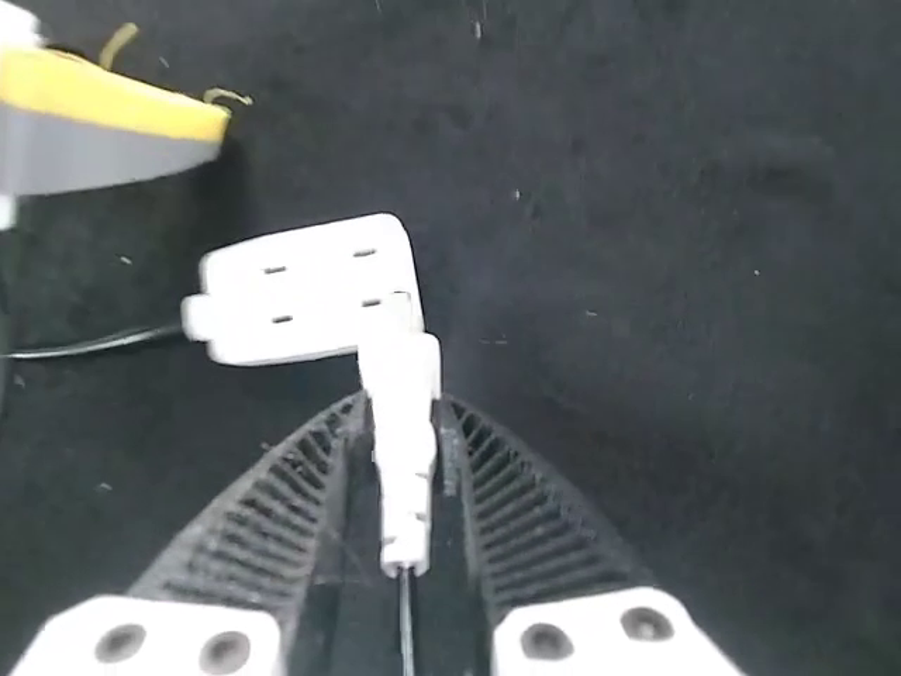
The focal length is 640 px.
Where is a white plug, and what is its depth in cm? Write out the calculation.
Pixel: (296, 295)
Edge pixels: (287, 232), (311, 358)
Span in pixels = √((311 - 287)² + (358 - 232)²) = 128 px
True span ≈ 3.0 cm
Distance = focal length · true span / span in pixels = 640 · 3.0 / 128 = 15.0 cm
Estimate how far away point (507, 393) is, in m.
0.162
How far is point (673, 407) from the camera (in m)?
0.161
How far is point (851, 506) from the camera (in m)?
0.157
